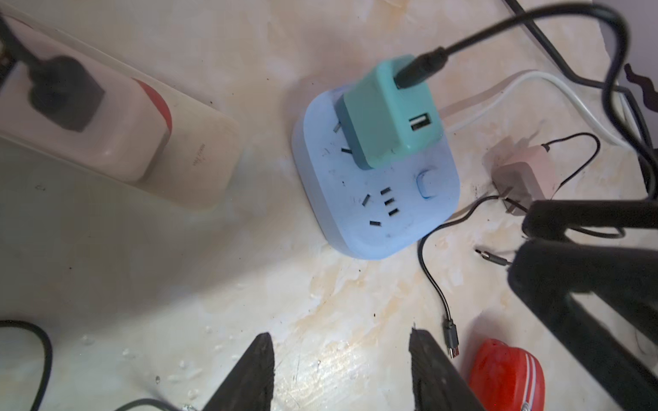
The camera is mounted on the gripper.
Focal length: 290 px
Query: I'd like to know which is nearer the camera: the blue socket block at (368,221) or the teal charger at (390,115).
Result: the teal charger
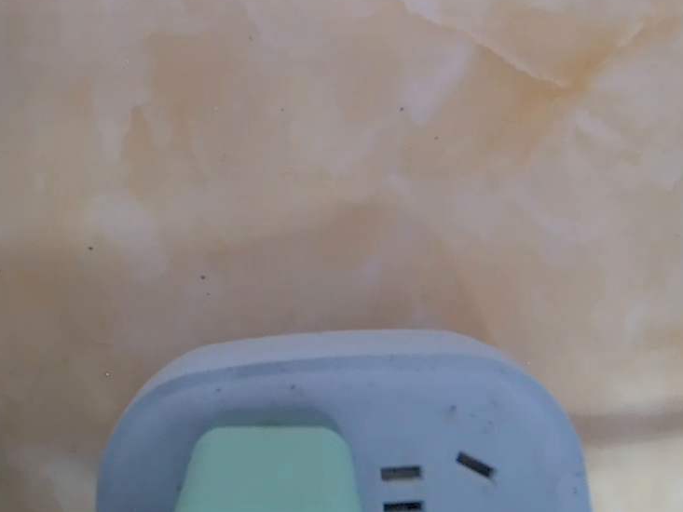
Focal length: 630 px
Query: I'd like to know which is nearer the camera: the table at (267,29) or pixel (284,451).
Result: pixel (284,451)
